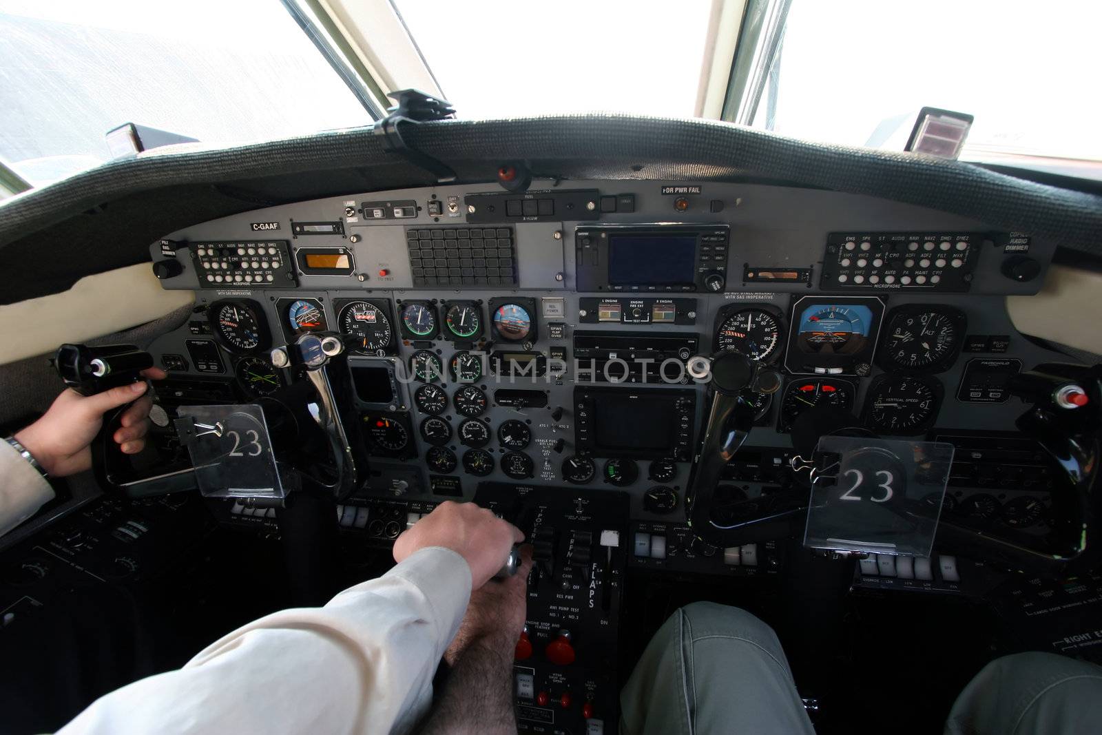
Please tell me how long the instrument panel is. [meters] Round it.
Answer:
1.09
The control yoke @ <723, 426> or the instrument panel: which one is nearer the camera?
Answer:
control yoke
What width must the gripper clear to close on the plastic placard holder @ <876, 495> in meters? Round it.
Answer:
0.11
What's the camera depth reading for the plastic placard holder @ <876, 495> in meters? Round it.
Answer:
0.49
